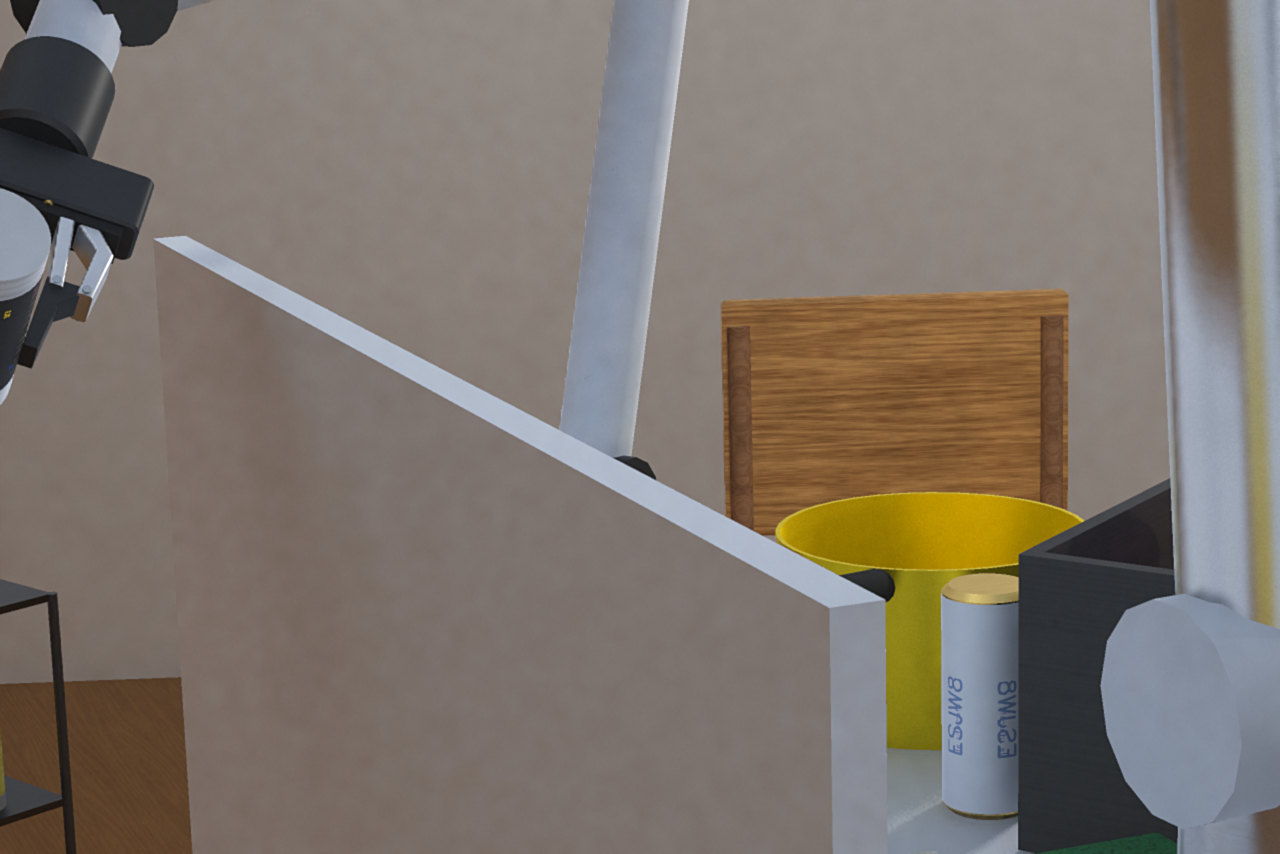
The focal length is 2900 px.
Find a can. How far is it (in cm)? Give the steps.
Position in the image: (980, 696)
Endpoints: (979, 574), (979, 819)
Span in pixels = 819 - 574 = 245 px
True span: about 14.0 cm
Distance from the camera = focal length * true span / span in pixels = 2900 * 14.0 / 245 = 165.7 cm
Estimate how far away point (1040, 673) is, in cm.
158.2
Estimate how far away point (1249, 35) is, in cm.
121.6
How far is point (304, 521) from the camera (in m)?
1.498
